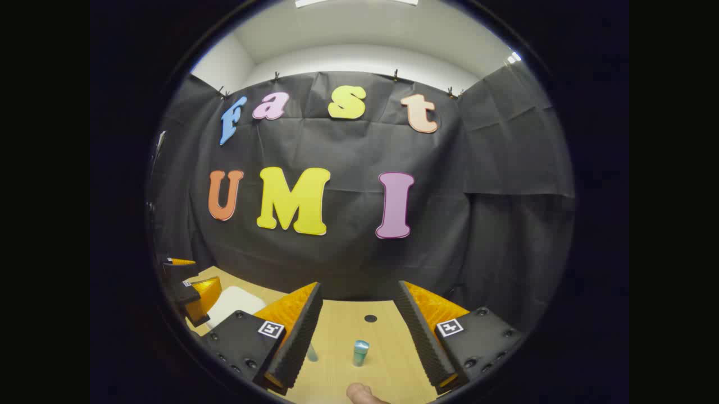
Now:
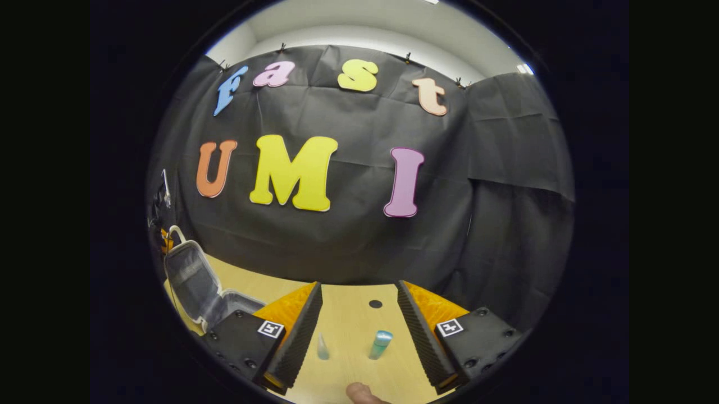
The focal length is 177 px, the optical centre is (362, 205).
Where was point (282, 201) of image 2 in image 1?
[284, 226]
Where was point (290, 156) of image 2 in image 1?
[289, 186]
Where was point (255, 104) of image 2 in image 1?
[256, 136]
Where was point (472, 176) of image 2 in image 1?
[468, 190]
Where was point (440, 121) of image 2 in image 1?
[430, 138]
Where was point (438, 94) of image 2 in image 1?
[428, 110]
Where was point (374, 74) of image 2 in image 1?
[362, 99]
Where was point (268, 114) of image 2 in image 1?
[268, 147]
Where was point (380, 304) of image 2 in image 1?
[374, 318]
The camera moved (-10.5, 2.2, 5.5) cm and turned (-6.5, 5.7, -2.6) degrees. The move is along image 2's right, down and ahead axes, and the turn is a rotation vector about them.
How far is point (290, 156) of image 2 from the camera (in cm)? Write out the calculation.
Same point in image 1: (289, 186)
Lens distortion: too large to triangulate
Depth by eye: about 61.9 cm
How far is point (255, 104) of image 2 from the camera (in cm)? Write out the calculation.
Same point in image 1: (256, 136)
Lens distortion: too large to triangulate
Depth by eye: about 58.1 cm
